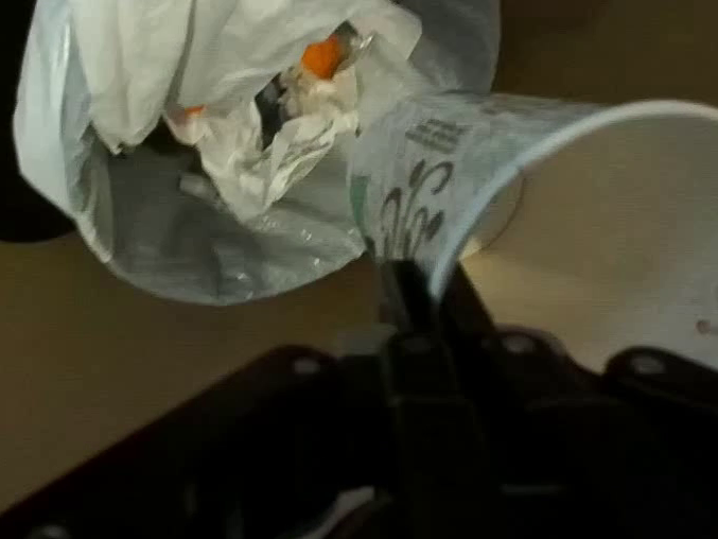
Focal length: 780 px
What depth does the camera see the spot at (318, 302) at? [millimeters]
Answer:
618 millimeters
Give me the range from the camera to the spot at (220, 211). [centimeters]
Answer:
54 centimeters
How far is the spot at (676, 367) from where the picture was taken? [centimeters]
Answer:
12 centimeters
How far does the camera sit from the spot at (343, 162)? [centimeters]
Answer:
56 centimeters
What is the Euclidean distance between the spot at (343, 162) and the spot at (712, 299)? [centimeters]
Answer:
38 centimeters
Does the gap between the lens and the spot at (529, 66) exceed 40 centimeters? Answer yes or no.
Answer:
Yes
